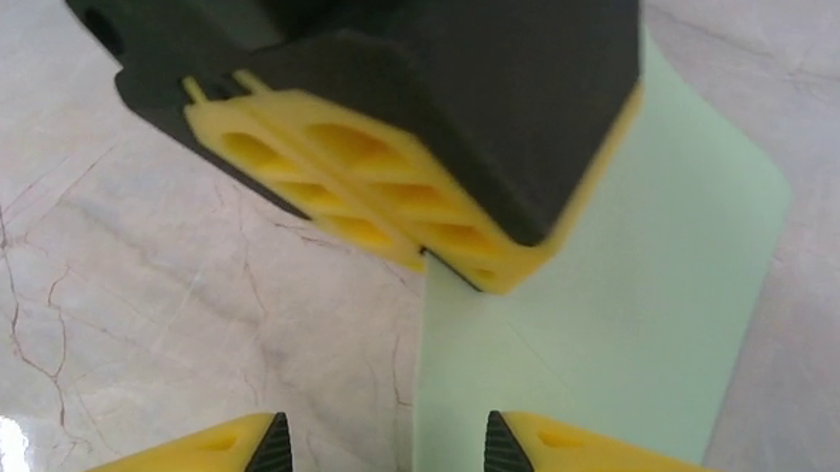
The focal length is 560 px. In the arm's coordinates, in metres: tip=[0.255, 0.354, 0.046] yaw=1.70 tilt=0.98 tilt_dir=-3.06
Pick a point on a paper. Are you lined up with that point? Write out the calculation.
Paper: at (613, 316)
Going straight down, the gripper lands at: (377, 468)
Error right in the image ~ 0.061 m
Error up in the image ~ 0.036 m
Image right, in the arm's axes = (cos(yaw), sin(yaw)) = (cos(1.70), sin(1.70)) = (-0.129, 0.992)
Image up, in the arm's axes = (-sin(yaw), cos(yaw)) = (-0.992, -0.129)
Move = error right * image right + error up * image up = 0.061 * (-0.129, 0.992) + 0.036 * (-0.992, -0.129) = (-0.044, 0.056) m
New position = tip + move = (0.255, 0.354) + (-0.044, 0.056) = (0.211, 0.410) m
Distance to move = sqrt((-0.044)**2 + 0.056**2) = 0.071 m
Lined up (within 0.02 m)? 0.071 >= 0.02, so no
